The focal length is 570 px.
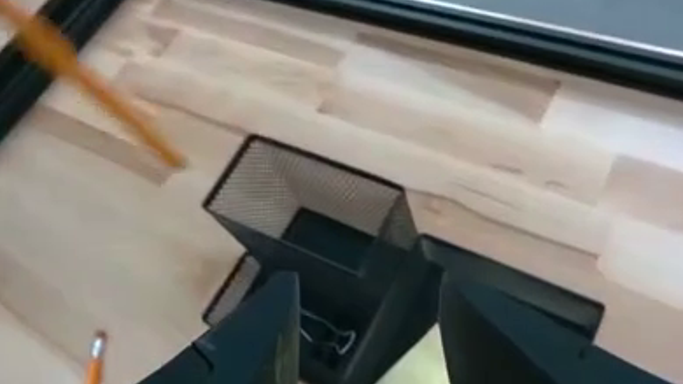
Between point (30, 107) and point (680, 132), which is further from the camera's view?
point (30, 107)

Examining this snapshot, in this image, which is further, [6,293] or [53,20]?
[53,20]

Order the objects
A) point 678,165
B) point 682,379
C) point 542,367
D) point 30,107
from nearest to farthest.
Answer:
point 542,367 → point 682,379 → point 678,165 → point 30,107

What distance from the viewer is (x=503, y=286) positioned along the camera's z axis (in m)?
0.349

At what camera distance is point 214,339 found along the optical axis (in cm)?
7.6

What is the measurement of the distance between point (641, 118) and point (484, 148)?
0.104 metres

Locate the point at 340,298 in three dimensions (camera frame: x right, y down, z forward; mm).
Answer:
(-1, 62, 332)

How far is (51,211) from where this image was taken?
0.476 metres

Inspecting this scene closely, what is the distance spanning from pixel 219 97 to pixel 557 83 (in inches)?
10.72

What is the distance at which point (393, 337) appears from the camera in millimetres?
341

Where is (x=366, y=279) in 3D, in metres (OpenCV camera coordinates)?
(0.013, 0.046, 0.299)

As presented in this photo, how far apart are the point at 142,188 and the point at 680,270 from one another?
1.267 ft

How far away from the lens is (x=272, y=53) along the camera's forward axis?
1.662 feet

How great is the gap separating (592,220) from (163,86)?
0.375 m

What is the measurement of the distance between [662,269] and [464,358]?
0.972 feet

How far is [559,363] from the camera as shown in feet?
0.232

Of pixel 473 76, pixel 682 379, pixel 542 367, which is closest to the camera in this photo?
pixel 542 367

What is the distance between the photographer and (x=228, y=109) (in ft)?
1.592

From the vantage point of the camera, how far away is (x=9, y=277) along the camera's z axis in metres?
0.451

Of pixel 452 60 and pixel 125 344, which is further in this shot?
pixel 452 60

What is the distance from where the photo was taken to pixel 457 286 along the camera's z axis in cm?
9.8

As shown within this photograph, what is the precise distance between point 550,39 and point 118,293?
37.0 centimetres

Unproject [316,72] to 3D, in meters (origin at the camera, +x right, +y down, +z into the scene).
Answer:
(-0.022, -0.099, 0.482)
